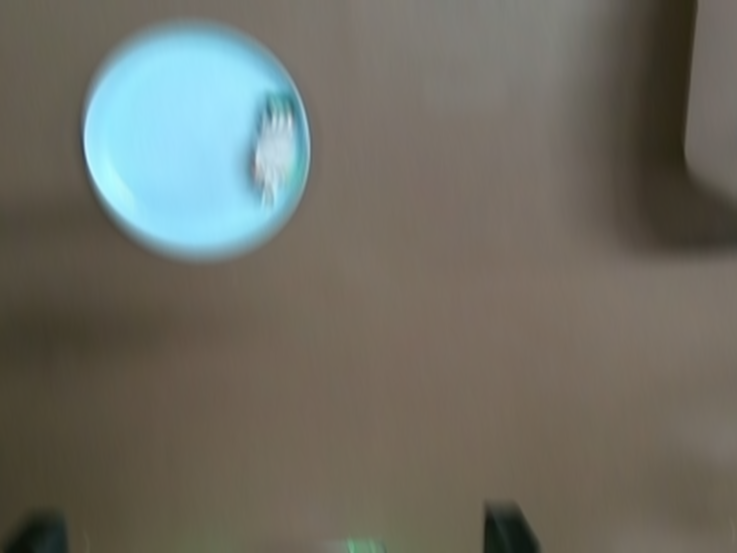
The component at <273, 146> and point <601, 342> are 36.1 cm apart.
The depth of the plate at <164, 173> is 58.7 cm.
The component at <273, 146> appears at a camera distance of 56.0 cm.
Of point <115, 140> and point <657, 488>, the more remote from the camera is point <657, 488>.
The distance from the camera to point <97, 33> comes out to 54.8 cm.
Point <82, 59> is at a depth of 55.3 cm.
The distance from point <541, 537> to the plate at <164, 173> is 52.9 cm.
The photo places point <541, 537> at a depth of 75.0 cm.
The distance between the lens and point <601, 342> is 68.3 cm.
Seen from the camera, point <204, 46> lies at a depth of 55.7 cm.
